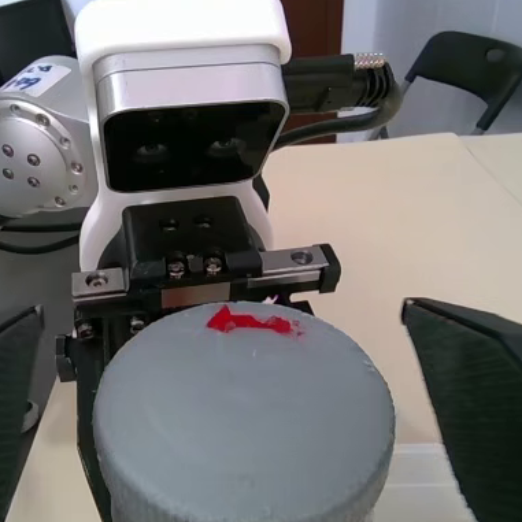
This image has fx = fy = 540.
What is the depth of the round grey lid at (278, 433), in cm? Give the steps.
Physical size ~ 4.6 cm
Opposite edges: (95, 433), (393, 433)
Size in pixels = 393 - 95 = 298 px
Depth = focal length * physical size / size in pixels = 540 * 4.6 / 298 = 8.3 cm
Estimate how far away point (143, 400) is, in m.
0.085
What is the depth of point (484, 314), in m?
0.084
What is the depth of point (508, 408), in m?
0.070
